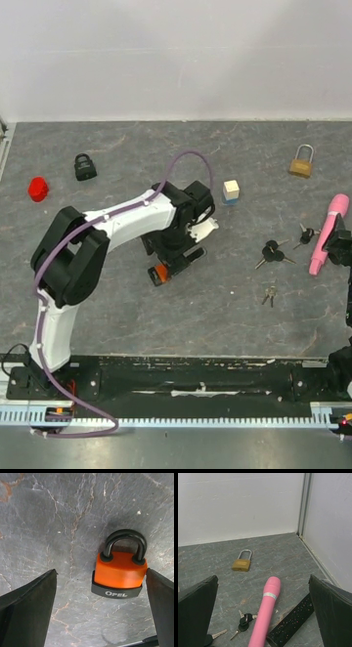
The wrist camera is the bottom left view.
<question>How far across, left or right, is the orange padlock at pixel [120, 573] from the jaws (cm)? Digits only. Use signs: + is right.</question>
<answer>1.5</answer>
